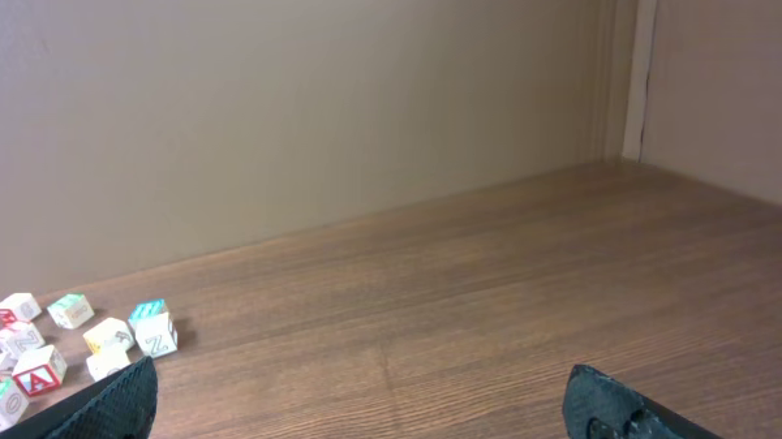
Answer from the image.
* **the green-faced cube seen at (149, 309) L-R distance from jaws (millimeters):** 226 to the left
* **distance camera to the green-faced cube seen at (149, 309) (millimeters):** 446
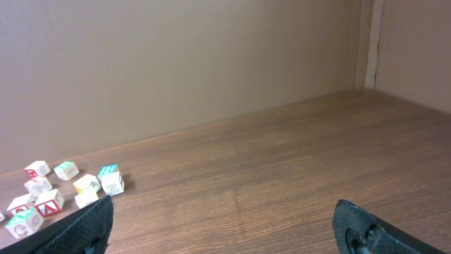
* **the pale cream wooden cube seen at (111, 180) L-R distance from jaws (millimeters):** 206 to the left
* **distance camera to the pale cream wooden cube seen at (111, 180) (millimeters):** 417
